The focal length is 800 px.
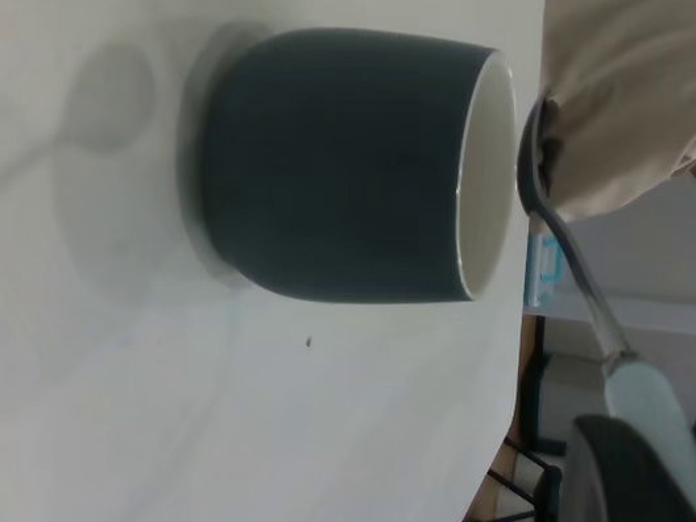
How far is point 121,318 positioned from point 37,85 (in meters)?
0.07

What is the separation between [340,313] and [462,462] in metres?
0.34

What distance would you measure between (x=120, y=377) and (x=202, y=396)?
0.05 metres

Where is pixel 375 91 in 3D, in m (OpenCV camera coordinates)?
(0.008, -0.049, 0.238)

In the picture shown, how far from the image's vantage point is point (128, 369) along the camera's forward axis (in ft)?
0.81

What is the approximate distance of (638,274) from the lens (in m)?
1.66

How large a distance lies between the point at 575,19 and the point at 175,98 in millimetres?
826

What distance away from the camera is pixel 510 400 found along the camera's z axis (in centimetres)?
87.0

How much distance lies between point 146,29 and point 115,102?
26 mm

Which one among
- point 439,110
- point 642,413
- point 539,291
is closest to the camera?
point 642,413

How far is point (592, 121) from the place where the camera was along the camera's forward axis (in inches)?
38.46

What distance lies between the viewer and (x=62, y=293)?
0.22 metres

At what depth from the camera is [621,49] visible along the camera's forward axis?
96.1 centimetres

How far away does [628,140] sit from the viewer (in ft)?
3.16

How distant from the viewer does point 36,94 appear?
0.669 ft

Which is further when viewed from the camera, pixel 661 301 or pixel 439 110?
pixel 661 301

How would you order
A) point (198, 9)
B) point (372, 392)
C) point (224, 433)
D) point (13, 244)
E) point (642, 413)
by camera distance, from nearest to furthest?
point (642, 413) < point (13, 244) < point (198, 9) < point (224, 433) < point (372, 392)

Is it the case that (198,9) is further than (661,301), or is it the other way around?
(661,301)

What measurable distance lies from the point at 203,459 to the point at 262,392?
4.4 cm

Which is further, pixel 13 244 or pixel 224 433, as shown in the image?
pixel 224 433

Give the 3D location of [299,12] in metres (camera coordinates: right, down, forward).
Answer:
(-0.019, -0.099, 0.329)

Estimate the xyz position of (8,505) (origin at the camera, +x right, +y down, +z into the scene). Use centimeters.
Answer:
(-8.8, 6.3, 20.8)

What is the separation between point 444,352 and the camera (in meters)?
0.59
